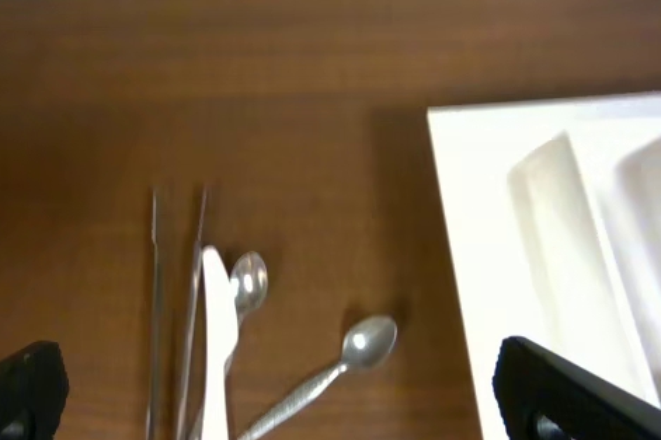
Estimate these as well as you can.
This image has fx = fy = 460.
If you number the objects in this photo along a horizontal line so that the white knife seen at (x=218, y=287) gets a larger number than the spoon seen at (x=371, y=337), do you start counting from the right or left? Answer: Right
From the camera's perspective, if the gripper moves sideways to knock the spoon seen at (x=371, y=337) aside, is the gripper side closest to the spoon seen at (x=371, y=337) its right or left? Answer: Right
